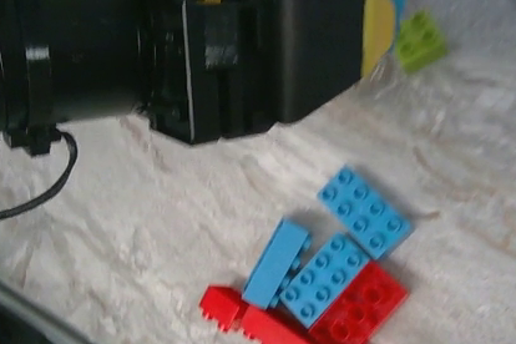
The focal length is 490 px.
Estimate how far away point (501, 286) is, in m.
0.303
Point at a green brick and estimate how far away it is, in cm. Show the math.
Position in the image: (420, 46)
Edge pixels: (405, 21), (429, 64)
Size in the image = √((429 − 405)² + (64 − 21)²) = 49 px
Real size ≈ 3.6 cm
Distance = focal length × real size ÷ size in the image = 490 × 3.6 ÷ 49 = 36.0 cm
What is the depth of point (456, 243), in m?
0.320
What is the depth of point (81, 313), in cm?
45.5
